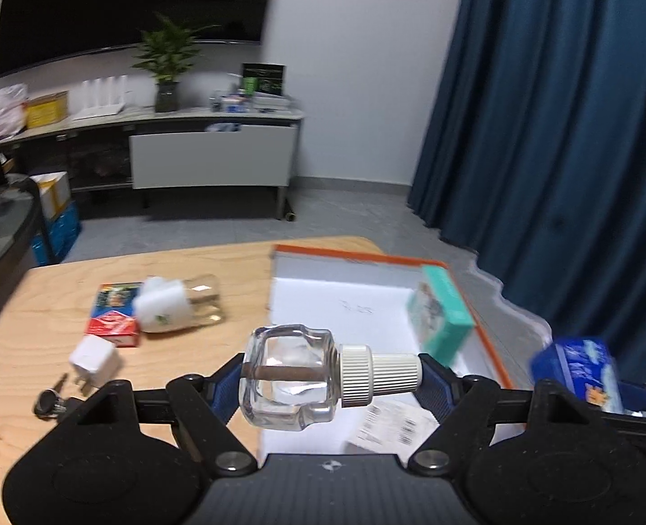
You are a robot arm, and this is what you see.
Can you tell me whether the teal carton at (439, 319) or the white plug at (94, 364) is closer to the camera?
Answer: white plug
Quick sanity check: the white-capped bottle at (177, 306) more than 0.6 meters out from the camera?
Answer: no
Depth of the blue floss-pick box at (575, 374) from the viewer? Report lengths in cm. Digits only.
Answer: 14.5
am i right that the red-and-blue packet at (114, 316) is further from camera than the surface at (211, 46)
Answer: no
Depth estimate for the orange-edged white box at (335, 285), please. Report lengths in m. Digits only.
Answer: 0.423
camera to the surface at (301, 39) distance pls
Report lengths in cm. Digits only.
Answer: 125.7
